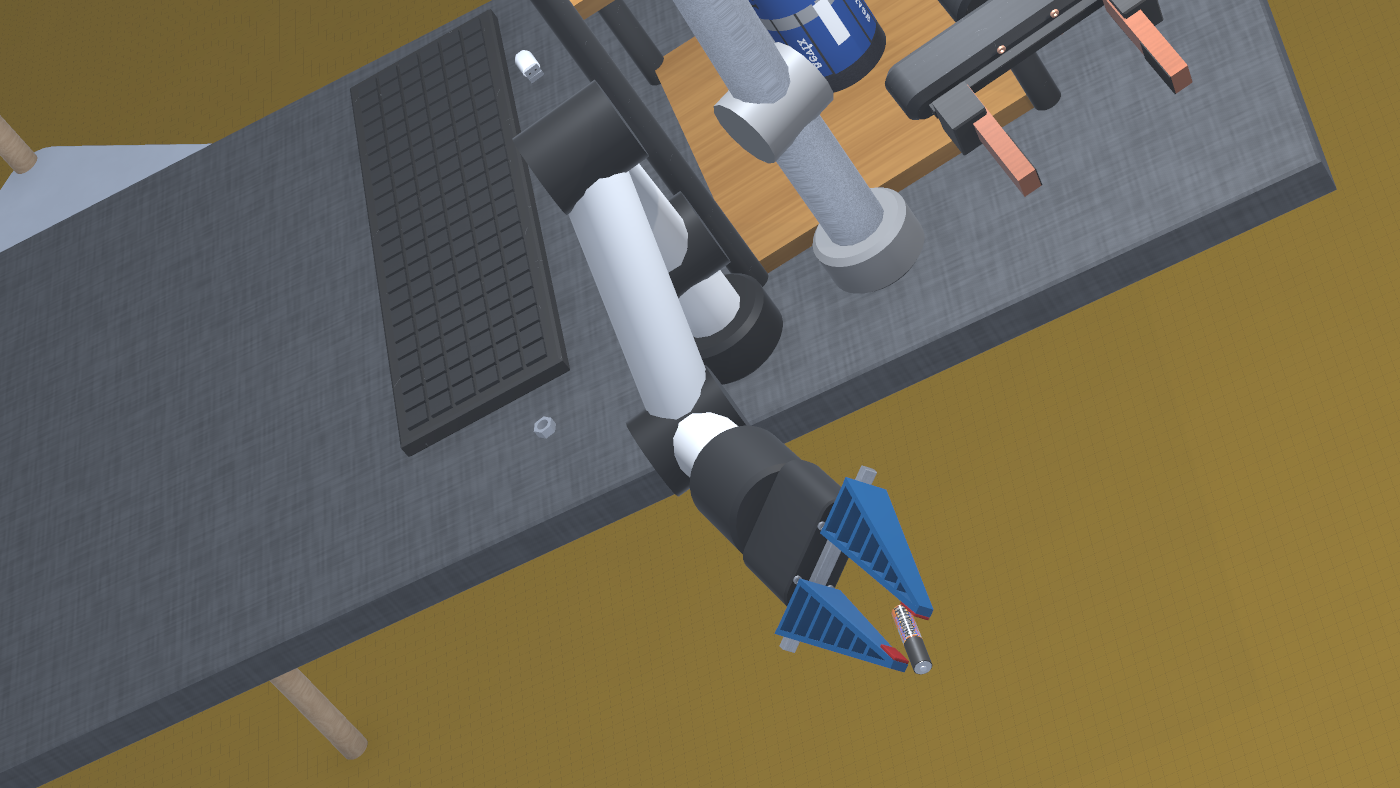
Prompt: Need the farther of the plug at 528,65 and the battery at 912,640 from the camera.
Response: the plug

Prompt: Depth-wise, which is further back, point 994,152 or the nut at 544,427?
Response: the nut at 544,427

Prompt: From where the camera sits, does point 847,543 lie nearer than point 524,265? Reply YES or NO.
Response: YES

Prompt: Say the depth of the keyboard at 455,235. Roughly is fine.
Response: ~8 ft

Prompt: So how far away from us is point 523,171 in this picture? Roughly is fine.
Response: ~8 ft

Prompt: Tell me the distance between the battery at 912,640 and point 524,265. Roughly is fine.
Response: ~2 ft

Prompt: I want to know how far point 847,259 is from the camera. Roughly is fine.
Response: ~7 ft

